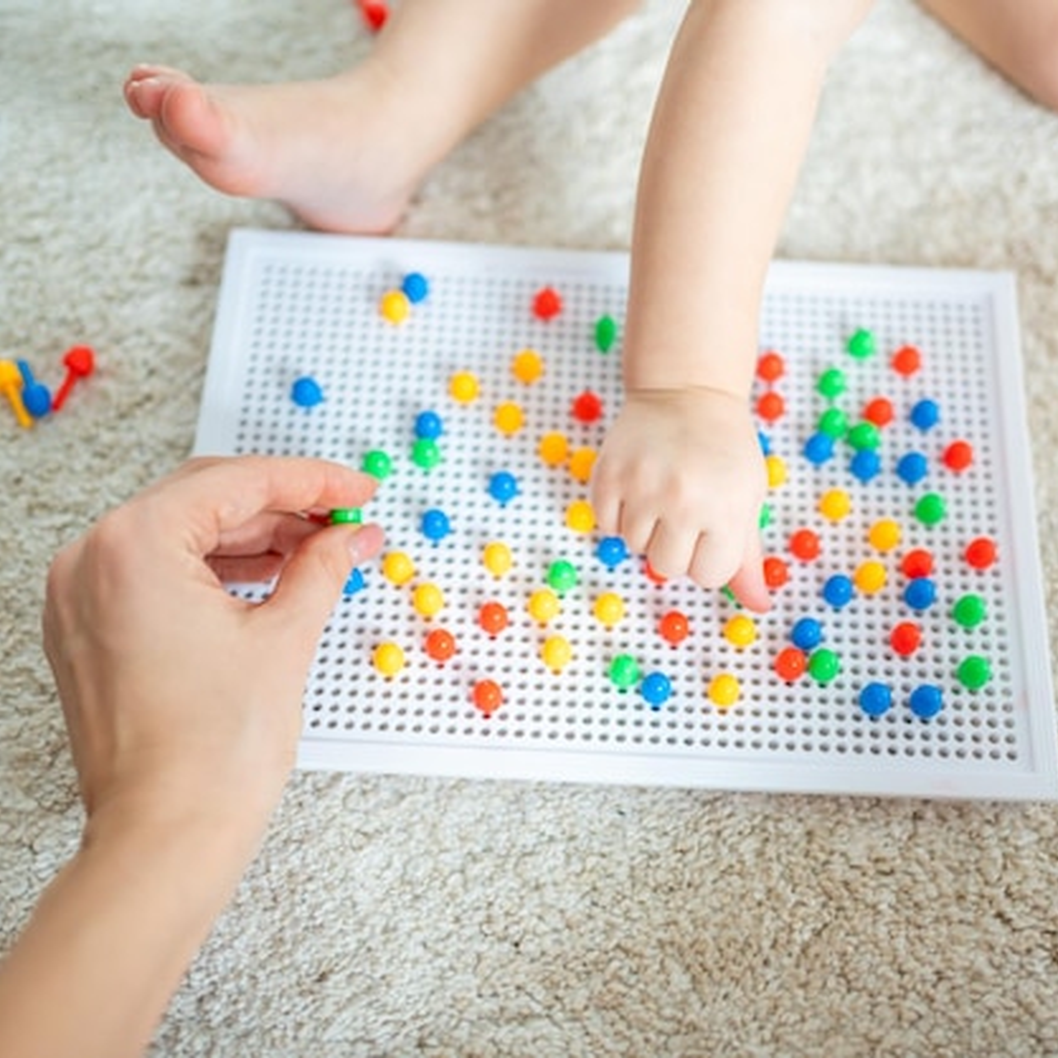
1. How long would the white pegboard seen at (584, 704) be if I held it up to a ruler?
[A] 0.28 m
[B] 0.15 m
A
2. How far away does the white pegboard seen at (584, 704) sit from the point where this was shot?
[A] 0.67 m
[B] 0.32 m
A
